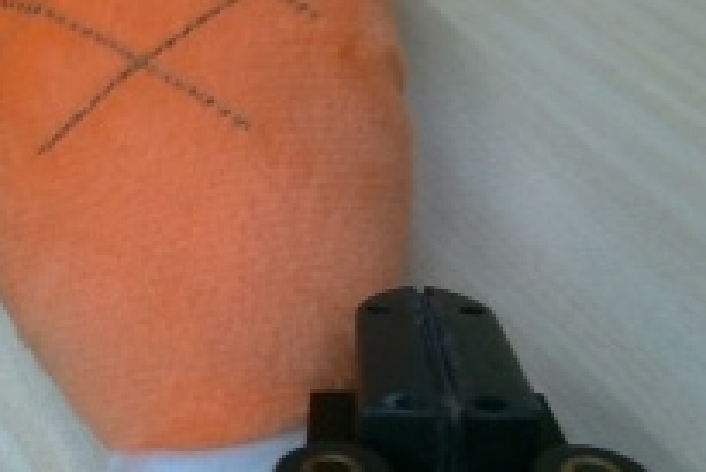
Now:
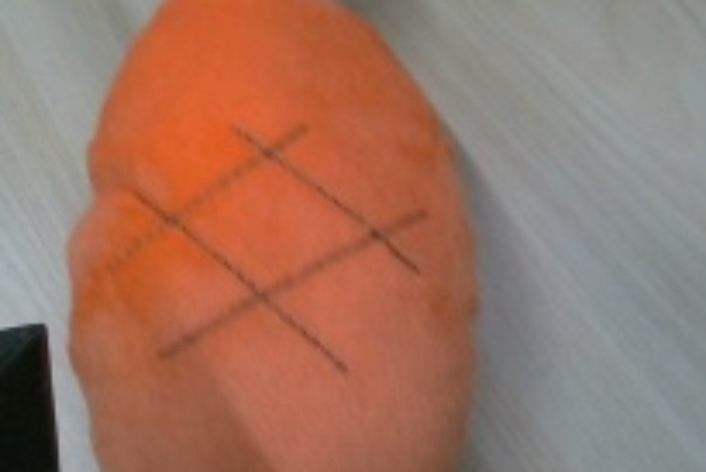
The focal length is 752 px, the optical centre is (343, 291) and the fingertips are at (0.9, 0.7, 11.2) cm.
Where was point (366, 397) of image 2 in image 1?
[276, 154]
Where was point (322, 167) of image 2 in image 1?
out of view
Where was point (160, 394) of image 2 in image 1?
[44, 192]
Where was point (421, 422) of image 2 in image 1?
[345, 174]
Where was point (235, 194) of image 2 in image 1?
out of view
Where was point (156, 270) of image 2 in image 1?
[23, 63]
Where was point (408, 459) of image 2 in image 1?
[335, 217]
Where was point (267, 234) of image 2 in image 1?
out of view
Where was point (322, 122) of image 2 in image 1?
out of view
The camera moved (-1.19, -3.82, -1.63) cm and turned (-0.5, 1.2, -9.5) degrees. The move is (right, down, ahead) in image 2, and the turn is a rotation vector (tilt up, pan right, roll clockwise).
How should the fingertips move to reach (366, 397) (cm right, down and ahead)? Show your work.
In image 1: (276, 154)
Lens distortion: small
With the camera's turn undone = (276, 154) rotated by (0.5, -1.2, 9.5) degrees = (284, 136)
Disparity in y = 136 - 397 = -261 px
Pixels from centre = 136 - 291 = -155 px
Depth = (focal length * move down - pixels from centre * move ahead) / disparity = (752 * (-3.82) - (-155) * (-1.63)) / (-261) = (-2872.64 - 252.65) / (-261) = -3125.29 / (-261) = 12.0 cm
Right of the camera = (x - centre x) * depth / focal length = (366 - 343) * 12.0 / 752 = 0.4 cm
Down from the camera = (y - centre y) * depth / focal length = (397 - 291) * 12.0 / 752 = 1.7 cm
Offset = (right, down, depth) - fingertips = (0.4, 1.7, 12.0) - (0.9, 0.7, 11.2) = (-0.5, 1.0, 0.8) cm
Would closing now pinch that exact spot? maybe
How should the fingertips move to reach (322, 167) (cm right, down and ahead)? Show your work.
In image 1: out of view, so can't triangulate
Estimated depth ≈ 12.7 cm
Right of the camera = (x - centre x) * depth / focal length = (322 - 343) * 12.7 / 752 = -0.4 cm
Down from the camera = (y - centre y) * depth / focal length = (167 - 291) * 12.7 / 752 = -2.1 cm
Offset = (right, down, depth) - fingertips = (-0.4, -2.1, 12.7) - (0.9, 0.7, 11.2) = (-1.3, -2.8, 1.5) cm
Would closing now pinch that exact spot? no
